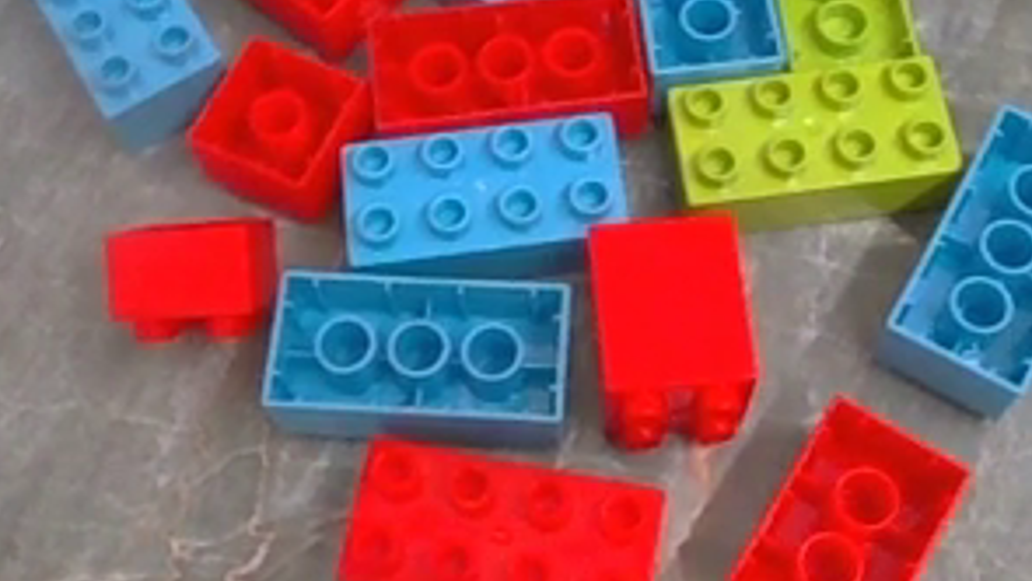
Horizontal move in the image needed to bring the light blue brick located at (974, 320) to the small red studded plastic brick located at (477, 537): left.
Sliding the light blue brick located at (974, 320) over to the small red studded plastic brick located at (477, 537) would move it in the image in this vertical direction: down.
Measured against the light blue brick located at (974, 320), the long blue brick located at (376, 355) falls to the left in the image.
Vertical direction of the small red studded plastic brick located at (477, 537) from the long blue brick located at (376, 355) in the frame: down
